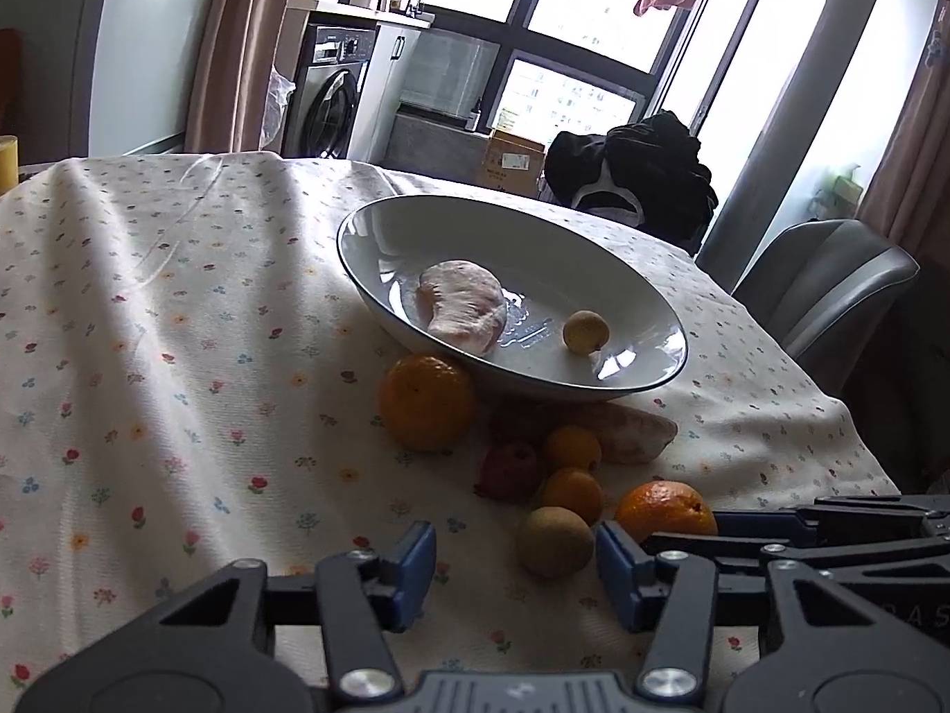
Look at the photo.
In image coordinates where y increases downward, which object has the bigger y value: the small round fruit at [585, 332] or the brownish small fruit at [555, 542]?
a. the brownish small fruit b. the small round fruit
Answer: a
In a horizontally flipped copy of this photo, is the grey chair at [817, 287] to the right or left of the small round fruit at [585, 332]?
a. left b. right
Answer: a
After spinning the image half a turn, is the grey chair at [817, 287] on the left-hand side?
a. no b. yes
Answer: b
